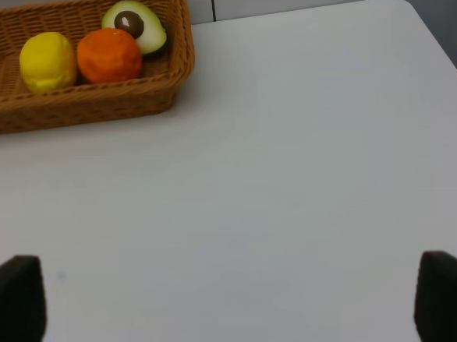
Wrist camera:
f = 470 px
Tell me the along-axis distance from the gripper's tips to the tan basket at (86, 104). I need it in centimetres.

39.3 centimetres

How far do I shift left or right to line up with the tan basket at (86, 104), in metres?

Left by 0.143 metres

